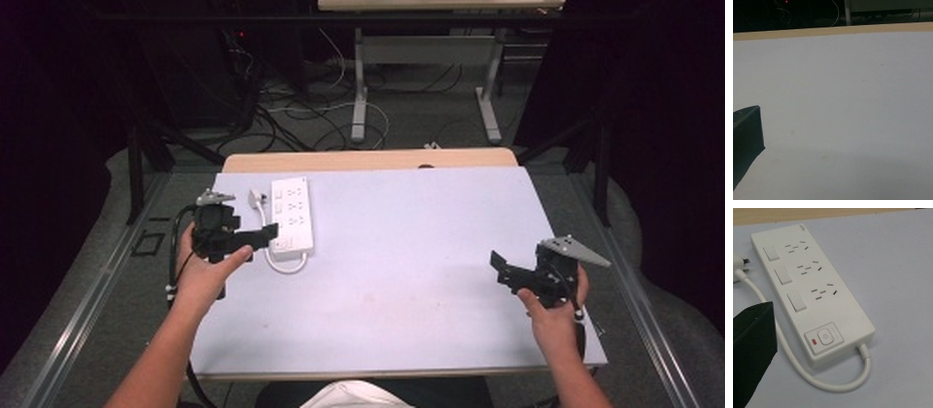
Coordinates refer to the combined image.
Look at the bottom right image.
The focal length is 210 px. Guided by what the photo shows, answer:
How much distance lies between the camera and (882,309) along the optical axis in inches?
11.65

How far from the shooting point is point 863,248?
0.361m

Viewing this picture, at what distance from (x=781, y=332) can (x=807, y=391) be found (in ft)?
0.234

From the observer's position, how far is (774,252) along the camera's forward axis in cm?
29.6

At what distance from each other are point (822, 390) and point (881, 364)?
0.076 m

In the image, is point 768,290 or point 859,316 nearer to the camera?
point 859,316

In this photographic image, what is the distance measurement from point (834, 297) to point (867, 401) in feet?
0.418

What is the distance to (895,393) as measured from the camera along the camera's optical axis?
0.234 meters

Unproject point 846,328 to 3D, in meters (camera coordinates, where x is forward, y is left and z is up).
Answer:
(0.245, -0.017, -0.024)

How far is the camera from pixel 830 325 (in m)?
0.244

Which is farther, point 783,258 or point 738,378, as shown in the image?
point 783,258

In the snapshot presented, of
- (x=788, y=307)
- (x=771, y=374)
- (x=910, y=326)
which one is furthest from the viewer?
(x=910, y=326)

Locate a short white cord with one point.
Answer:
(837, 388)

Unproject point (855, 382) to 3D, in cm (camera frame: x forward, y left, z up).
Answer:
(23.0, -2.5, -8.2)

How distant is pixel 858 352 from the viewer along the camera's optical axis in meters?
0.257

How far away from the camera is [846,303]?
0.264m

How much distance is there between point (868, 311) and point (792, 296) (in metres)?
0.104

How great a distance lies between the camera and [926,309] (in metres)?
0.304
